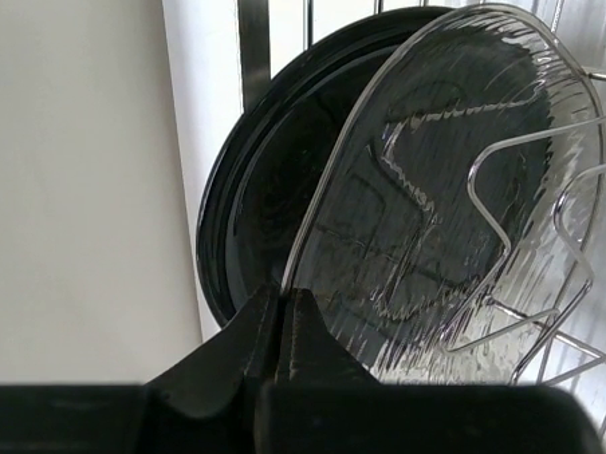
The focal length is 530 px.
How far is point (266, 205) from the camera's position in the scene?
16.7 centimetres

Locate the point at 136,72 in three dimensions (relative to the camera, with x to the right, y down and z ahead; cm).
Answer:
(-13.9, -12.8, 44.0)

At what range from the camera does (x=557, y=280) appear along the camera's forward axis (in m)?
0.224

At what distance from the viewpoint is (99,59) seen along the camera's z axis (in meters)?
0.416

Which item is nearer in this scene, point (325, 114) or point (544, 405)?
point (544, 405)

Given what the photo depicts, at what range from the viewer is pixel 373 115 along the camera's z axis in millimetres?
147

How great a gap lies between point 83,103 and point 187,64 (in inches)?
3.45

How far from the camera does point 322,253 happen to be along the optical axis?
0.154 meters

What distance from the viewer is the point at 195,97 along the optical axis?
1.424ft

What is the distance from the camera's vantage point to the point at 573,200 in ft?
0.679

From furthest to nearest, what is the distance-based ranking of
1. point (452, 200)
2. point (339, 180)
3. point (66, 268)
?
point (66, 268)
point (452, 200)
point (339, 180)

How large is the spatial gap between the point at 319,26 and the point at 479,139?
16.3 centimetres

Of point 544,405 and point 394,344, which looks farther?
point 394,344

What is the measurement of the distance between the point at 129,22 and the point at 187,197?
0.528 feet

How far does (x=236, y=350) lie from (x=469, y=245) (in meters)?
0.115

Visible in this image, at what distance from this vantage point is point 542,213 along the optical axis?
20.2 centimetres

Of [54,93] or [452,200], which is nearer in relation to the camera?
[452,200]

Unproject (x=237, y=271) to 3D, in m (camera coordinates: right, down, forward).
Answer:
(-0.021, 0.015, 0.172)

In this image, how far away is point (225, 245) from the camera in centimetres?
16.8

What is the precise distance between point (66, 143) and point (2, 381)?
0.216 meters

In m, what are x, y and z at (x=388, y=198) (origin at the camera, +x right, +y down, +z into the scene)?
(0.026, -0.008, 0.159)

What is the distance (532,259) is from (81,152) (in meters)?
0.360

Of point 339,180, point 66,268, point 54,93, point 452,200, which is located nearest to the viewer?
point 339,180
